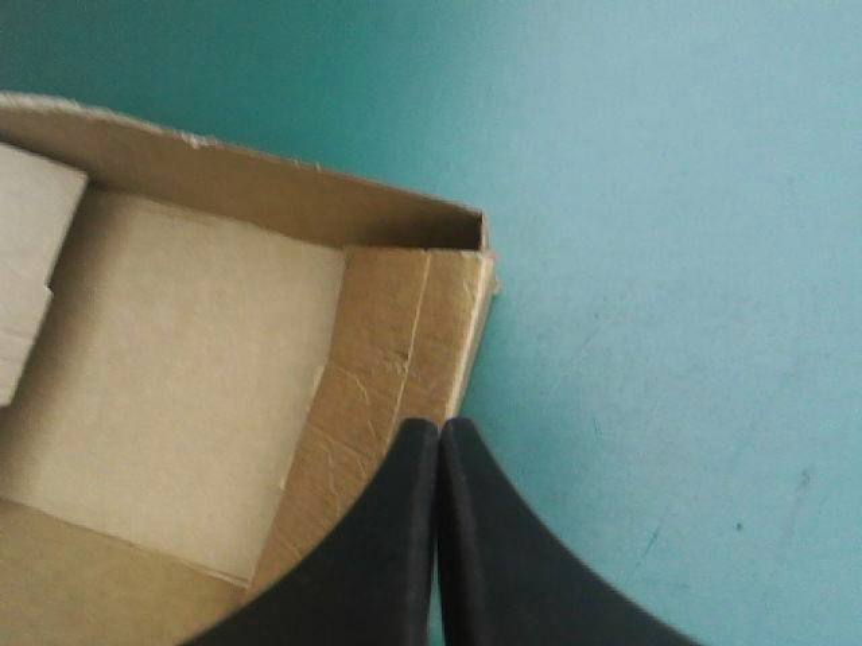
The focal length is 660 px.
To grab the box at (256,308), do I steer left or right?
Hmm, left.

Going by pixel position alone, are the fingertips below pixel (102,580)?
No.

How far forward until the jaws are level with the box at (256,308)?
About 22.7 cm.

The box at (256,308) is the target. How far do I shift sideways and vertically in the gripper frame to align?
Shift 9.5 cm left and 6.1 cm down.

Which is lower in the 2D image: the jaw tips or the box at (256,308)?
In the 2D image, the jaw tips appear lower than the box at (256,308).

